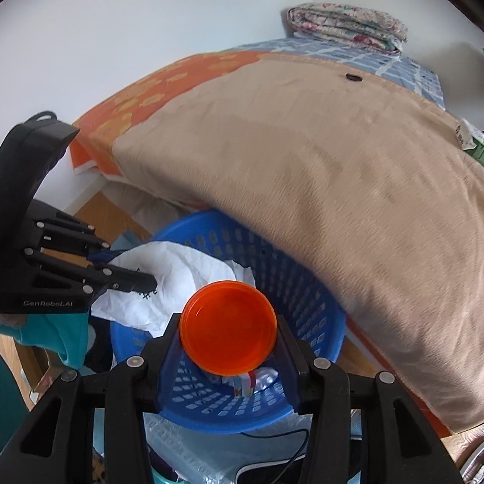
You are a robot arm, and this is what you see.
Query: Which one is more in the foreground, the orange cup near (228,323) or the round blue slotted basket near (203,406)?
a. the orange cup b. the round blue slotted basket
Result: a
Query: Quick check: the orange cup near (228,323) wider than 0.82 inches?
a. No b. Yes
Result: b
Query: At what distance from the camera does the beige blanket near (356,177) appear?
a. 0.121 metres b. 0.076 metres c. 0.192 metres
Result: c
